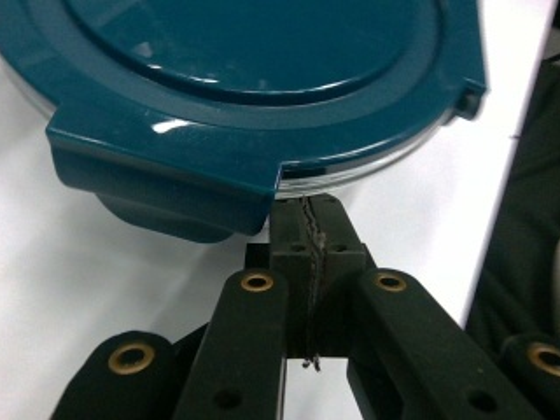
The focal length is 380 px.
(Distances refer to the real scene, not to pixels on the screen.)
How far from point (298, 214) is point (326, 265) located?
0.054ft

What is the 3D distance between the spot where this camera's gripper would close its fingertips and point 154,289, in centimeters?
5.7

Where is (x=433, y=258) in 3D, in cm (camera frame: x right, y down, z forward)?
(6.3, 2.0, 16.0)

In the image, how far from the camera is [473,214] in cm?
17.4

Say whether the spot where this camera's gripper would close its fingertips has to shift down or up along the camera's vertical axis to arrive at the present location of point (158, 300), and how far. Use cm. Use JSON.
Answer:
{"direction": "down", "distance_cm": 2.4}

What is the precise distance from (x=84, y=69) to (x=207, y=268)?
7.8cm

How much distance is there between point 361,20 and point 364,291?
87 mm

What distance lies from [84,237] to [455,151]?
17.1 cm

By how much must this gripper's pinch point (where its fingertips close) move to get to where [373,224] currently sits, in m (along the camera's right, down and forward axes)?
(0.034, -0.001, 0.048)

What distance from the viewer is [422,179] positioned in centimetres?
17.8

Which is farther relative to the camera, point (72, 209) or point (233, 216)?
point (72, 209)

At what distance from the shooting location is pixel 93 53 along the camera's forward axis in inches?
3.63

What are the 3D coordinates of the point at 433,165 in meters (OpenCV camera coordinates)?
(0.072, -0.021, 0.183)

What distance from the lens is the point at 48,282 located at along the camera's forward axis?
0.13m

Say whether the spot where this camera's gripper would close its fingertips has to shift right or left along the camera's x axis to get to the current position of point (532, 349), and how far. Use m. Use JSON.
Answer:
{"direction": "right", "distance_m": 0.033}

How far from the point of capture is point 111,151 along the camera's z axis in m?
0.08

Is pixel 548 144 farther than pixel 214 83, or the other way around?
pixel 548 144

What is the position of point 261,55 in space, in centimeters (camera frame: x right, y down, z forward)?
(-0.5, -3.9, 9.6)

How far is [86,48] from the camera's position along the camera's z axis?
92mm

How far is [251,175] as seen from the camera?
0.250 ft

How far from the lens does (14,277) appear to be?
126 millimetres

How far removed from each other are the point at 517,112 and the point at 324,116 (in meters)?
0.17

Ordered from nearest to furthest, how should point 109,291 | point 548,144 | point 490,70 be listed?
point 109,291, point 490,70, point 548,144

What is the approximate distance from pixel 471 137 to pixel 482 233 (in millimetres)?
55

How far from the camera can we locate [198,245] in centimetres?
14.3

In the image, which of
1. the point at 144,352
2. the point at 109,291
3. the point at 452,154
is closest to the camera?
the point at 144,352

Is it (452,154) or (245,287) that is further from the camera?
(452,154)
